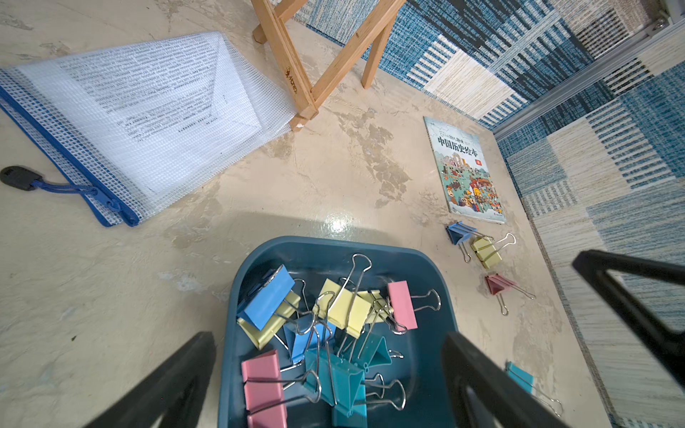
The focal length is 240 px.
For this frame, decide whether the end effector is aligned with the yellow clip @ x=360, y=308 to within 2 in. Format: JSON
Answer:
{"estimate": false}
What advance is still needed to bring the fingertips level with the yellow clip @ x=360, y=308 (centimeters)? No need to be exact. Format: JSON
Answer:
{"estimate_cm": 10}
